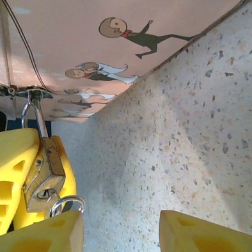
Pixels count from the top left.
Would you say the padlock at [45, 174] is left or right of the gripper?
left
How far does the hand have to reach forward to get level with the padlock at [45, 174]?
about 2.6 cm
